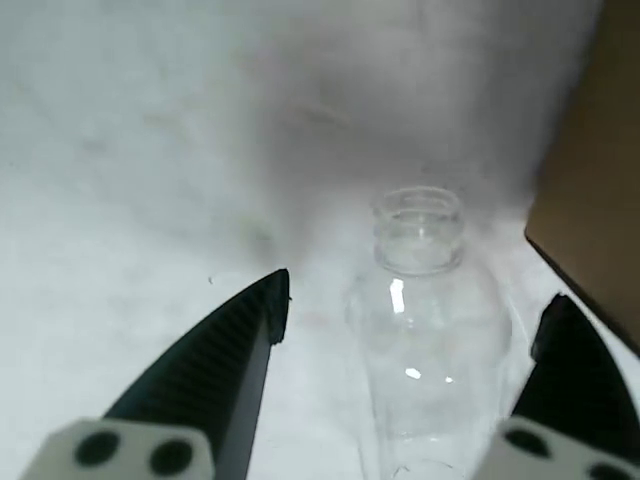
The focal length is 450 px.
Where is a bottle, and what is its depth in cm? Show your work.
Location: (427, 315)
Edges: (356, 340), (510, 326)
Size in pixels = √((510 - 356)² + (340 - 326)²) = 155 px
True size ≈ 6.0 cm
Distance = focal length · true size / size in pixels = 450 · 6.0 / 155 = 17.4 cm
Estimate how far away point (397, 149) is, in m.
0.14
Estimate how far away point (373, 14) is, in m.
0.12
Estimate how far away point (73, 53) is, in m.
0.12
